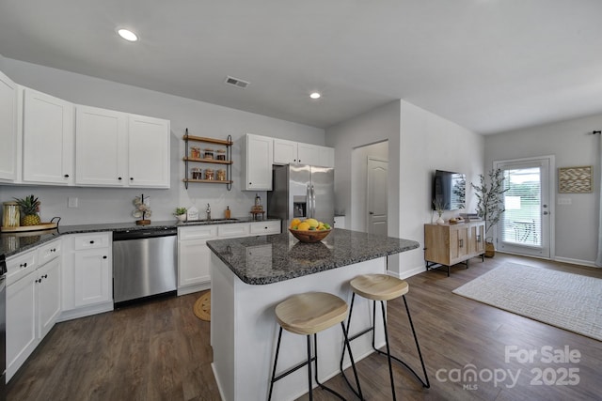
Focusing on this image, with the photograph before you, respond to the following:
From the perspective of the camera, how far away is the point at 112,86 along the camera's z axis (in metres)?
2.95

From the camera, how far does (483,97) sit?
11.1 ft

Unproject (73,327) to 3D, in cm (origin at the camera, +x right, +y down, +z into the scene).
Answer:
(-219, 123, 220)

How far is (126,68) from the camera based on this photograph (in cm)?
263

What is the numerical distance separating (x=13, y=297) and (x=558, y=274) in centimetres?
644

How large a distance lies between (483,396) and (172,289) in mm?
3082

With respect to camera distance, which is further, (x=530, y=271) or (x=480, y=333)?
(x=530, y=271)

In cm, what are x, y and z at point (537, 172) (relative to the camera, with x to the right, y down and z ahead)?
(493, -59, 474)

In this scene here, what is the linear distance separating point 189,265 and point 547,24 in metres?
4.35

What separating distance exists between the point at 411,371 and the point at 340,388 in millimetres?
555

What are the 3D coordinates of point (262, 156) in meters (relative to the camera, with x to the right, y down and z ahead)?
(-0.63, -0.73, 3.74)

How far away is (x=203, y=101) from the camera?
3.54 meters

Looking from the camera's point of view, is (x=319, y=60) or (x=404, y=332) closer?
(x=404, y=332)

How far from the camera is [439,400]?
55.3 inches

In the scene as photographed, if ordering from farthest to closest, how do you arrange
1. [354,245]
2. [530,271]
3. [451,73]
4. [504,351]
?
[530,271], [451,73], [504,351], [354,245]

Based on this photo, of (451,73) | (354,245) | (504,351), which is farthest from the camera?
(451,73)

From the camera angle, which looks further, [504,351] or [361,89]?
[361,89]

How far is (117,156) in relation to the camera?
8.85ft

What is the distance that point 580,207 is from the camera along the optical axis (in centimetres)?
425

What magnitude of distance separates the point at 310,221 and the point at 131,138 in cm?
258

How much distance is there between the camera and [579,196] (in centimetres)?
426

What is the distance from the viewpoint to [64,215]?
2678 mm

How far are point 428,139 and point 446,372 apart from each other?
11.3 ft
